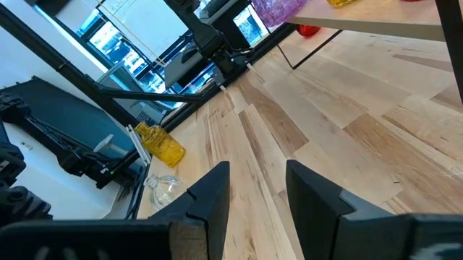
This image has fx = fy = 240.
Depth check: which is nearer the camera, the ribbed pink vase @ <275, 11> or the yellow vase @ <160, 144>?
ribbed pink vase
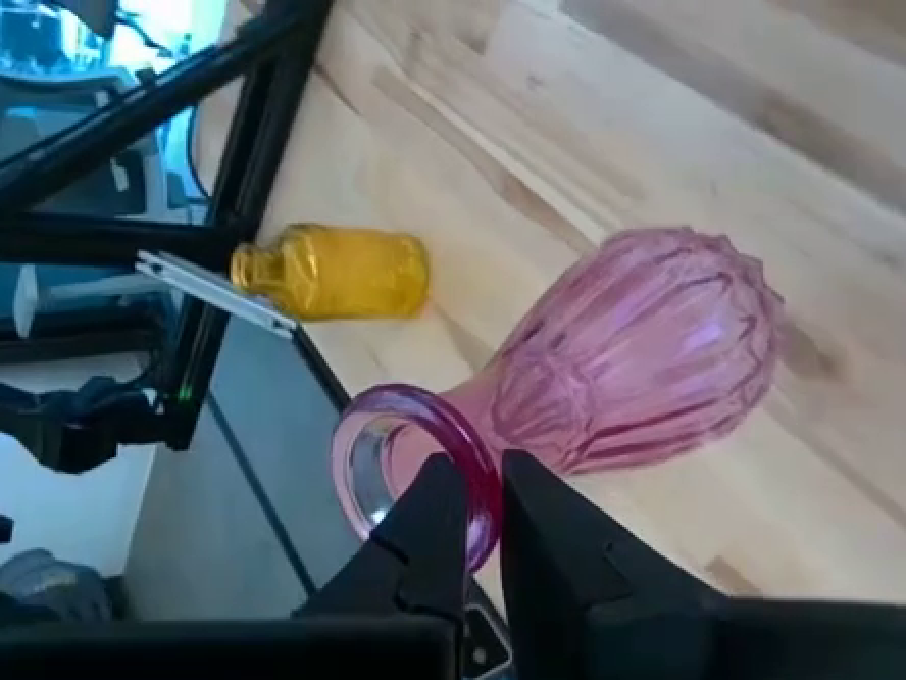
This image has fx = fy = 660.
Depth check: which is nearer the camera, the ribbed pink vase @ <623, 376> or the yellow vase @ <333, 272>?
ribbed pink vase
